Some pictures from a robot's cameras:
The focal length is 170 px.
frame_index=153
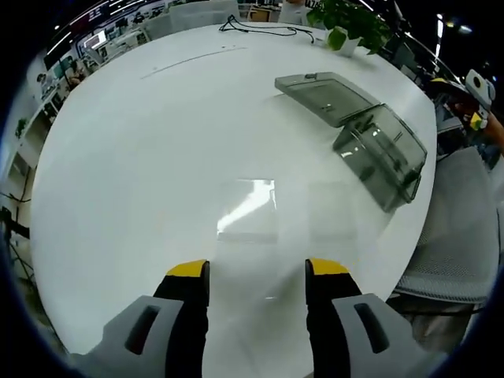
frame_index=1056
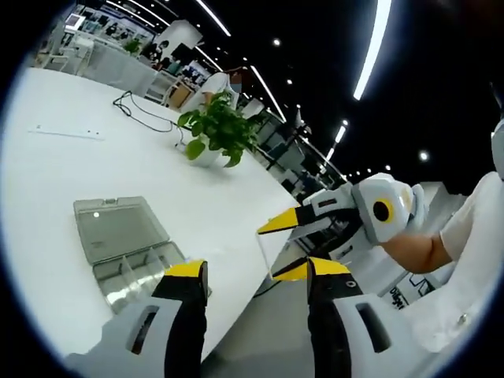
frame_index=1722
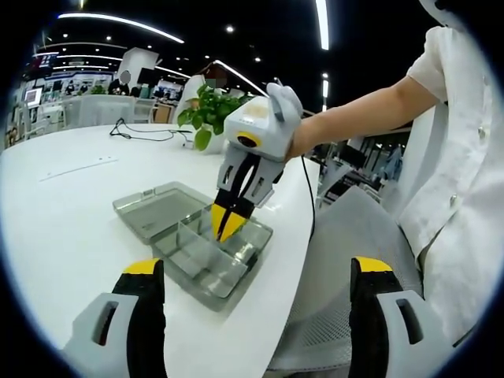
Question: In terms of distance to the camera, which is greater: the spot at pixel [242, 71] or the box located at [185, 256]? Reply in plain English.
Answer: The spot at pixel [242, 71], I'd say.

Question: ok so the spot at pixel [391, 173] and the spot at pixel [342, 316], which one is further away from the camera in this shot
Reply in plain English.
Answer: Farther: the spot at pixel [391, 173]

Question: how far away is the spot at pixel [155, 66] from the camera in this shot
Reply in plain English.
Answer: Somewhere near 137.7 inches.

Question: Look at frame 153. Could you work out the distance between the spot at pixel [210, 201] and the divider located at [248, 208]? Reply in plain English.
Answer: It's about 1.4 inches.

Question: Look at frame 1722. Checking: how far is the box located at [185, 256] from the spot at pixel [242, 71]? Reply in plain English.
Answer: About 213.6 inches apart.

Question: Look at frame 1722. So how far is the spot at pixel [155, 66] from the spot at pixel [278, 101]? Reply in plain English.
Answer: Looks like 237.2 inches.

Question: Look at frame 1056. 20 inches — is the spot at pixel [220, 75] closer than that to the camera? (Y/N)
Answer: N.

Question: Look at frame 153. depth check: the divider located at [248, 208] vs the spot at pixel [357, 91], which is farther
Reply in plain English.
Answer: Farther: the spot at pixel [357, 91]

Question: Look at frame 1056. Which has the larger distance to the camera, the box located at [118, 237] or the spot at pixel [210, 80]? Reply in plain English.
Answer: The spot at pixel [210, 80] is the farther one.

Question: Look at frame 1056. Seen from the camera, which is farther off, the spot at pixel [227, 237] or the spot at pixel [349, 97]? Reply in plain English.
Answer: That would be the spot at pixel [349, 97].

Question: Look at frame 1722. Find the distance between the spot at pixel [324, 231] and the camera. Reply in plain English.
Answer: Estimated at 14.7 inches.

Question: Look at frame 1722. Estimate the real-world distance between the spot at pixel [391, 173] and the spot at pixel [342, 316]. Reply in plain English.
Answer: Just about 106.9 inches.

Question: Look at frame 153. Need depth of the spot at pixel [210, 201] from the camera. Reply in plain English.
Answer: It's 5.8 inches away.

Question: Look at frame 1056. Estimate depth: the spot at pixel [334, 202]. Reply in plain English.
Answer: Somewhere near 7.2 inches.

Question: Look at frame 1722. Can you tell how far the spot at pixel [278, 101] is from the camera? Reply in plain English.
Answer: Somewhere near 6.0 inches.

